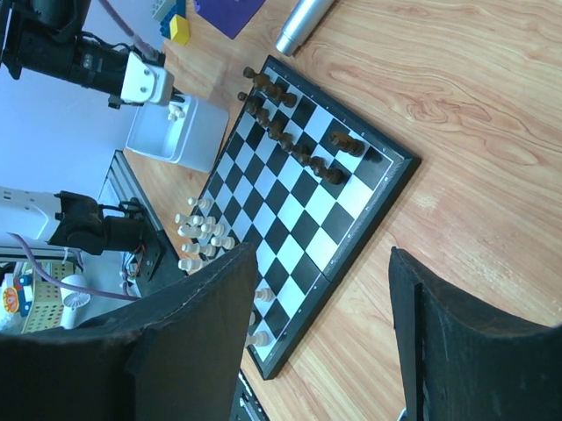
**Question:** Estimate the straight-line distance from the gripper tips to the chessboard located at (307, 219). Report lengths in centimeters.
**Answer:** 24.5 centimetres

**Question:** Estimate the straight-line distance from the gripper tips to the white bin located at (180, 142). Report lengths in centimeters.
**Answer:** 44.4 centimetres

